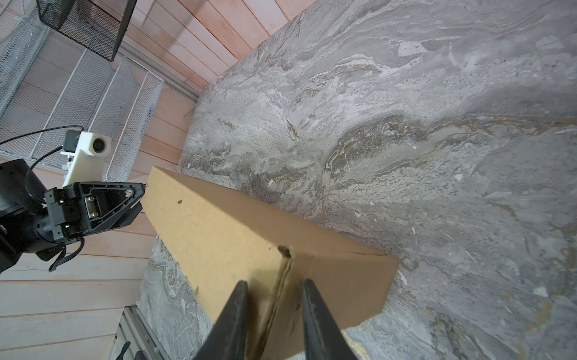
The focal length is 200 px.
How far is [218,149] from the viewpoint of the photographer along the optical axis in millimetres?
524

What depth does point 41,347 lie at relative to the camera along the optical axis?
52.3 cm

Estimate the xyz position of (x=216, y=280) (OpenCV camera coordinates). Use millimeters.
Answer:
(-33, 56, 115)

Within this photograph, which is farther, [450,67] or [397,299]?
[450,67]

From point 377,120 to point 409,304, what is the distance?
7.26 inches

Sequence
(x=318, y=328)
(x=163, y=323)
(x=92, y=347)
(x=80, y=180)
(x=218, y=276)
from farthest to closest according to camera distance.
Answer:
(x=92, y=347) > (x=163, y=323) > (x=80, y=180) > (x=218, y=276) > (x=318, y=328)

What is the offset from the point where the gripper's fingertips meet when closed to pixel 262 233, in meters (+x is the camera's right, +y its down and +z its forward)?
(-0.005, -0.023, 0.009)

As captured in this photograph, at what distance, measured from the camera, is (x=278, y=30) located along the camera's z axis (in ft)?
1.623

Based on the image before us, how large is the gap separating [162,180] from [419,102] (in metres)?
0.304

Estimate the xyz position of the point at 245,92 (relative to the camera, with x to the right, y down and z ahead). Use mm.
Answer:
(-72, -197, 514)

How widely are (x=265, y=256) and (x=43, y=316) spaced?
0.803 metres

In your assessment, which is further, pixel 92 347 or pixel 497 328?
pixel 92 347

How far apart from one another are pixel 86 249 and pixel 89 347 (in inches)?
10.53

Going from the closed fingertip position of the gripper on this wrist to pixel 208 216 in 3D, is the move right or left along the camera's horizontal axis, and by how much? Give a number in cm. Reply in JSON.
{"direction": "left", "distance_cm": 4.4}

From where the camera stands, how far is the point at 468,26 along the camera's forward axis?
21.1 cm

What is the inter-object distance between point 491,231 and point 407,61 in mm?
192

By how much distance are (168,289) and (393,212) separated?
513 mm

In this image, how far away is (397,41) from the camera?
26.3cm

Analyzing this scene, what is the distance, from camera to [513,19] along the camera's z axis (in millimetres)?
188

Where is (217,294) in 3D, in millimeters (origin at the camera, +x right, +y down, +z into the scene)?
(-31, 61, 112)

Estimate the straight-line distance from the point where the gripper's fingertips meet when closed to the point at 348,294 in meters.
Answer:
0.064

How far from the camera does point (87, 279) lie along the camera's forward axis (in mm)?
589

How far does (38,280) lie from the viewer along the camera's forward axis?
0.525 m

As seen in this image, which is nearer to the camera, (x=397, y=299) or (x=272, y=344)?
(x=272, y=344)

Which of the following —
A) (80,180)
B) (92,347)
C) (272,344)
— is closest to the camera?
(272,344)

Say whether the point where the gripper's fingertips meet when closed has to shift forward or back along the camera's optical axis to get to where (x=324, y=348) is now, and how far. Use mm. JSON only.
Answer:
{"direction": "back", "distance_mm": 36}

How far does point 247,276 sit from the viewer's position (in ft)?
0.322
